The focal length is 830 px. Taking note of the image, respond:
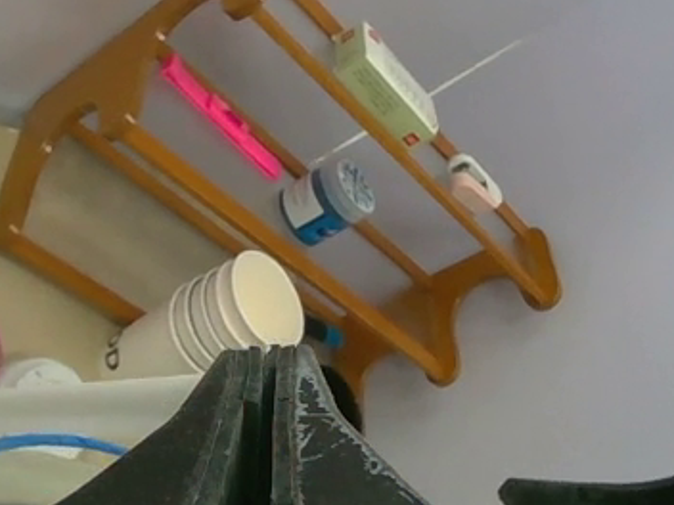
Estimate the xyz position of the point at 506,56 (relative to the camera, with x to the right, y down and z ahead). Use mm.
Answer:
(206, -239, 1000)

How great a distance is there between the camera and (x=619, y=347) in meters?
0.89

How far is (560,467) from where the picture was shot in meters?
0.91

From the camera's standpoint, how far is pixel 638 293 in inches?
34.86

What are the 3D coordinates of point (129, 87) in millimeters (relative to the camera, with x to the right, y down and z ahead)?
(-170, -136, 664)

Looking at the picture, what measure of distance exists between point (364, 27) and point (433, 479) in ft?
1.81

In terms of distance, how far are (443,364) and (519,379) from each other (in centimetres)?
8.9

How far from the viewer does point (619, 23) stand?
931 millimetres

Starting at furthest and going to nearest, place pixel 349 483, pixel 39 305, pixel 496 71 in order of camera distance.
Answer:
1. pixel 496 71
2. pixel 39 305
3. pixel 349 483

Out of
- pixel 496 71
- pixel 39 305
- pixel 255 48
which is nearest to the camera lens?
pixel 39 305

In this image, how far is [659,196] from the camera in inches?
34.78

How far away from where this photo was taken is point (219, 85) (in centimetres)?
80.3

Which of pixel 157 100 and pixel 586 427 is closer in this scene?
pixel 157 100

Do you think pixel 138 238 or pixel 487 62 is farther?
pixel 487 62

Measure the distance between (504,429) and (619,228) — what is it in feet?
0.85

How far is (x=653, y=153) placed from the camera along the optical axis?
892 mm

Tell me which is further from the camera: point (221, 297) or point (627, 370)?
point (627, 370)

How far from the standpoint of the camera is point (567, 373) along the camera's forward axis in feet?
3.01

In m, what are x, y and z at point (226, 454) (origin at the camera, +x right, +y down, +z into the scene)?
(-0.012, 0.022, 0.092)

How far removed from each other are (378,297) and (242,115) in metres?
0.34

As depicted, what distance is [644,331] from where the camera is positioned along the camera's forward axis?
2.879 feet

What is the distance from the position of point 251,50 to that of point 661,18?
0.46m

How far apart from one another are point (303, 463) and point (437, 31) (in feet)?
2.88
